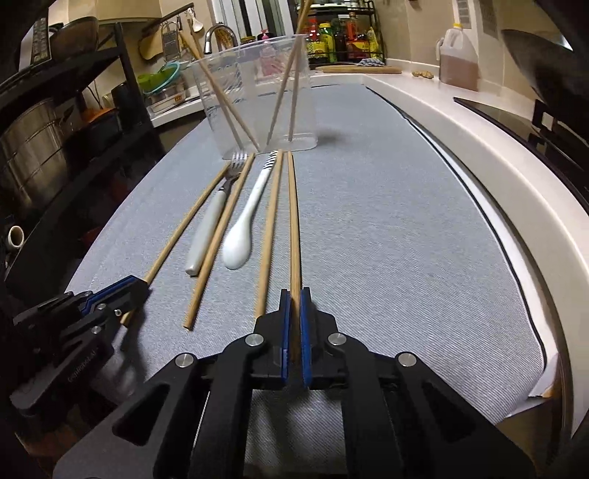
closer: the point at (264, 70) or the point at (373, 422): the point at (373, 422)
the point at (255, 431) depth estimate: 8 centimetres
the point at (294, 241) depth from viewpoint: 16 centimetres
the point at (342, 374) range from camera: 7 centimetres
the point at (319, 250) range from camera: 16 centimetres
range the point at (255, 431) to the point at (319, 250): 12 centimetres
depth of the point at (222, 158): 30 centimetres
